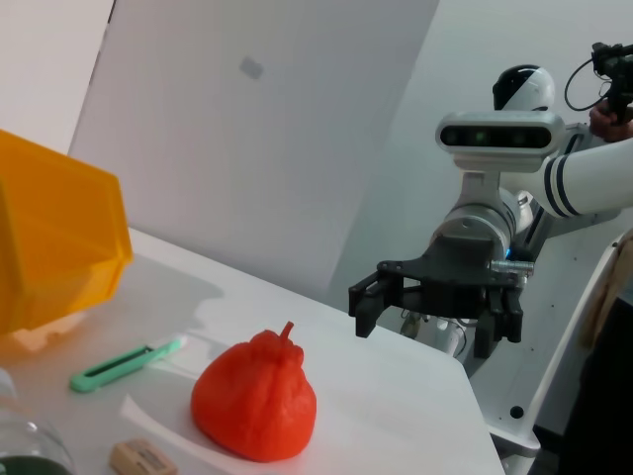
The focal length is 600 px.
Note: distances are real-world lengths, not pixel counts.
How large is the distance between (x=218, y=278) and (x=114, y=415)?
368 millimetres

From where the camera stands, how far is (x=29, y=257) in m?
0.49

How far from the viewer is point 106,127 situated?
807 mm

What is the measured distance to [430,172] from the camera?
251.6 cm

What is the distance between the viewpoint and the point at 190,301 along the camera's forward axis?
635mm

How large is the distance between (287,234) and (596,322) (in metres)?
1.47

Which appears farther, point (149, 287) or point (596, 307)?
point (596, 307)

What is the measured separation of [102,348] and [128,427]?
103 mm

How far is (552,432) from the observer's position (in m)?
2.09

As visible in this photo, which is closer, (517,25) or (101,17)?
(101,17)

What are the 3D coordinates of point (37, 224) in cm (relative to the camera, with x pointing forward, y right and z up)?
(49.3, -22.1, 1.3)

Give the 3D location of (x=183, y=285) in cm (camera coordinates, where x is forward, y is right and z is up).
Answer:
(67.4, -14.1, -5.1)

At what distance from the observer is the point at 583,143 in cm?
189.6

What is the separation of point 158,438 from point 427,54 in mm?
2283

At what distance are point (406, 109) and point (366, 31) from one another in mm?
1736

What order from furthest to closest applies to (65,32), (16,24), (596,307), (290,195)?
(596,307) > (290,195) > (65,32) > (16,24)

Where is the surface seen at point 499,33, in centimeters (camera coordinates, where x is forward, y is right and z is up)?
(237.1, 74.3, 80.7)

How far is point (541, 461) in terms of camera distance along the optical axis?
6.876 ft

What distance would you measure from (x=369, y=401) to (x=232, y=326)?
15.6cm

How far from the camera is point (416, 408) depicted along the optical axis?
0.58m

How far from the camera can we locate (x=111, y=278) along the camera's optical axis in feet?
1.56

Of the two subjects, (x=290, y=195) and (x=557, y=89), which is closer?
(x=290, y=195)

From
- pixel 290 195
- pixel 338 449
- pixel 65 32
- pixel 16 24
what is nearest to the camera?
pixel 338 449
